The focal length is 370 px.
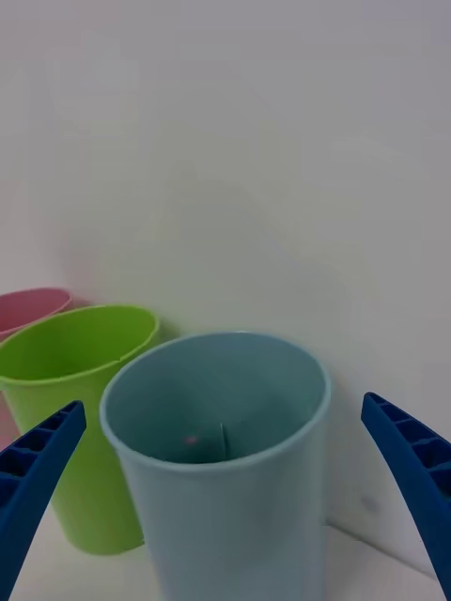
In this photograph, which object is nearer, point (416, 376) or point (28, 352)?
point (416, 376)

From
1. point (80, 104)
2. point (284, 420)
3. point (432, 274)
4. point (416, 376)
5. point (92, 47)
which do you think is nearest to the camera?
point (432, 274)

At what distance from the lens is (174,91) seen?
32.5 cm

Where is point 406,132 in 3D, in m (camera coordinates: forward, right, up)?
(0.233, 0.118, 0.109)

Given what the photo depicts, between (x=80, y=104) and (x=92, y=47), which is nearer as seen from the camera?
(x=92, y=47)

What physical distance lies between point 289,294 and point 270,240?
0.050 meters

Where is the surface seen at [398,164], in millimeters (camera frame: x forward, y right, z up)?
(241, 117, 91)

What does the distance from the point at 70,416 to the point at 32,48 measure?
469 mm

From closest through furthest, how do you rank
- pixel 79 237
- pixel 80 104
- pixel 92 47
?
pixel 92 47
pixel 80 104
pixel 79 237

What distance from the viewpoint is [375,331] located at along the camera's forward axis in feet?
0.949

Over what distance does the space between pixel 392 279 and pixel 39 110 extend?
0.445 metres

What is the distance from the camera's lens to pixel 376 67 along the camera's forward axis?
0.230 m

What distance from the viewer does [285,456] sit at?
0.688 ft

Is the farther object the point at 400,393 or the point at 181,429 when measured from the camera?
the point at 181,429

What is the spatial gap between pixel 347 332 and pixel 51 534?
39.8 centimetres

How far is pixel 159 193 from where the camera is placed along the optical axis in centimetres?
37.5

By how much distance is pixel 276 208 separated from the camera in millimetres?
304

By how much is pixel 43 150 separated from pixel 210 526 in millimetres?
468

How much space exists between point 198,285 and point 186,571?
24.4 centimetres

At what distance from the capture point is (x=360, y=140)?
25.0cm

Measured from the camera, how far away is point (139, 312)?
0.425 meters

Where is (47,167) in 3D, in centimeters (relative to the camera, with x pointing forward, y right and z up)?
(47.7, -22.7, 17.7)

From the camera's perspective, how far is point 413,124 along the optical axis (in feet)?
0.750
